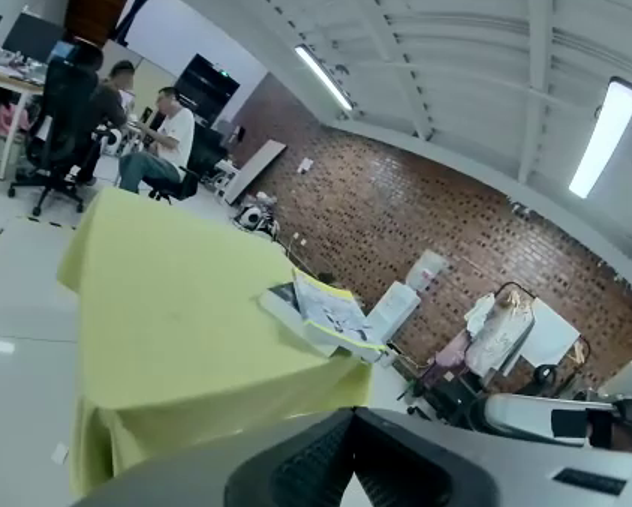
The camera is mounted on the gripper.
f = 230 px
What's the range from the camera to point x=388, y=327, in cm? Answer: About 230.6 cm from the camera.
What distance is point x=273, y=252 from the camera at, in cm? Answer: I'd estimate 81.6 cm.
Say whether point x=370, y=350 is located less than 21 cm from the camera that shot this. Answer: Nope.
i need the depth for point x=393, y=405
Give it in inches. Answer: Looks like 63.8 in.
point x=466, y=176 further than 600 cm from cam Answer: Nope.
